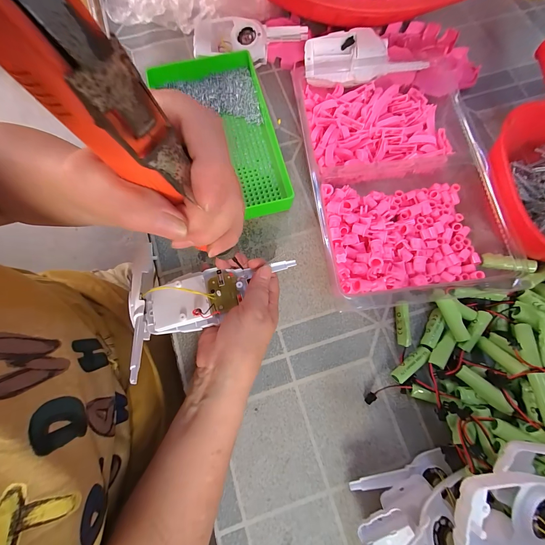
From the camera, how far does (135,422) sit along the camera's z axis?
10.98 inches

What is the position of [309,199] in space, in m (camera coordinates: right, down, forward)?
(0.050, -0.099, 0.349)

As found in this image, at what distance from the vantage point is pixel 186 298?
0.266 m

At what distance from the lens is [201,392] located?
237mm

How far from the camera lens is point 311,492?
0.262 metres

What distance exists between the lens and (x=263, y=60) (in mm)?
383

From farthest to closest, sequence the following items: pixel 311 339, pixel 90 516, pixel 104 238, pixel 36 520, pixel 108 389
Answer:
pixel 104 238 > pixel 311 339 > pixel 108 389 > pixel 90 516 > pixel 36 520

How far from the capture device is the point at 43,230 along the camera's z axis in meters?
1.076

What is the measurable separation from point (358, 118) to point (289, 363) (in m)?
0.327

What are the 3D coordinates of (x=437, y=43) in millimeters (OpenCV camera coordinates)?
(255, -352, 393)

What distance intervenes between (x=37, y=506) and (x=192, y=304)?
0.547 feet

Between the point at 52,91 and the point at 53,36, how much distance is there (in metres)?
0.019

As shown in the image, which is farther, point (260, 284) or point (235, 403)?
point (260, 284)

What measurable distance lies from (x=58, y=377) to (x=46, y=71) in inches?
8.06

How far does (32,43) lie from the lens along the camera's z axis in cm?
6.8

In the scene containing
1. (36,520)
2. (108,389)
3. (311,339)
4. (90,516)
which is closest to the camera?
(36,520)

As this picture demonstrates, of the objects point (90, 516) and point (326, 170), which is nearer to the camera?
point (90, 516)

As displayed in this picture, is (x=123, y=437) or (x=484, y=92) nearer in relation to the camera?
(x=123, y=437)

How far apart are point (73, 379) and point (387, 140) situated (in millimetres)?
424

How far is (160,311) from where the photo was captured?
10.34 inches

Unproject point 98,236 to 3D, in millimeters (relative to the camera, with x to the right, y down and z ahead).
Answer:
(-759, -157, 1113)

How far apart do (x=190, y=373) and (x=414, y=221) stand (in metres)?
0.330

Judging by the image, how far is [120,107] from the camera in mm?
84
